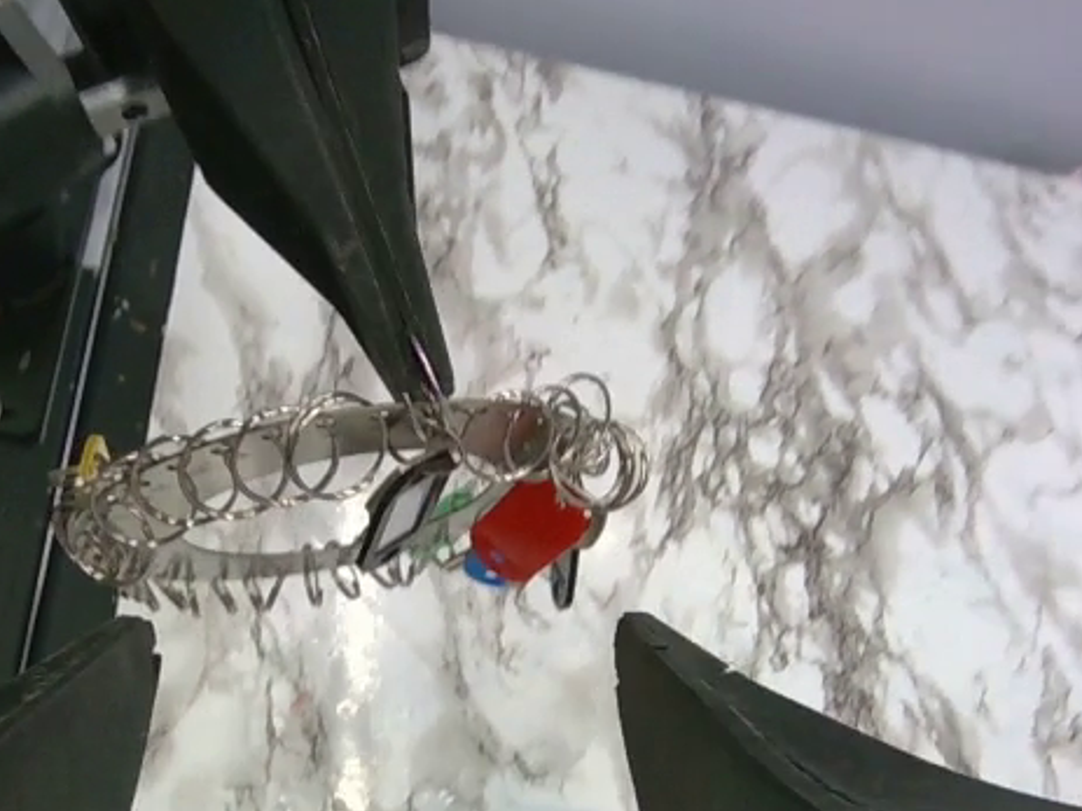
From this photo, how wide is the red key? Around 1.0 inches
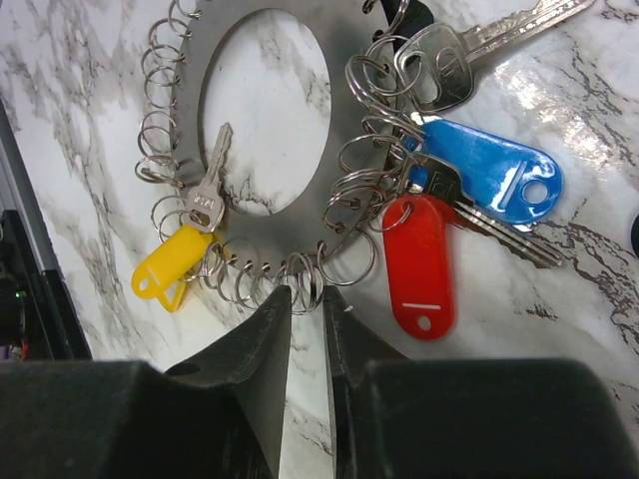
From this photo, how wide is the red-tagged key at (415, 244)? Around 0.8 inches
